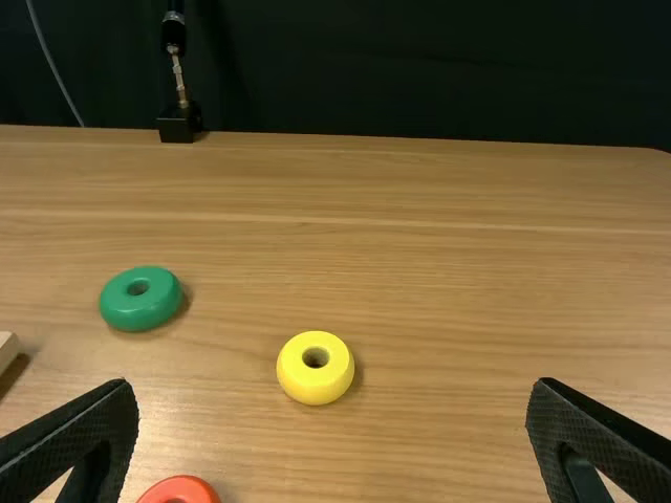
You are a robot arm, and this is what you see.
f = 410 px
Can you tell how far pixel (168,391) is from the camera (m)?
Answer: 0.255 meters
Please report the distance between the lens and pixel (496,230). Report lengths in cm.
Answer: 40.7 centimeters
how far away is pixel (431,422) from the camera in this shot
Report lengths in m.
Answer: 0.241 meters
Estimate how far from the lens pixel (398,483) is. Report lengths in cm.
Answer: 21.3 centimeters
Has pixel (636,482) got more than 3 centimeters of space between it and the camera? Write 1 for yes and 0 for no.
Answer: 1
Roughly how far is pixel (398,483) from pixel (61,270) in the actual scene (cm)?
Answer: 31.7 centimeters
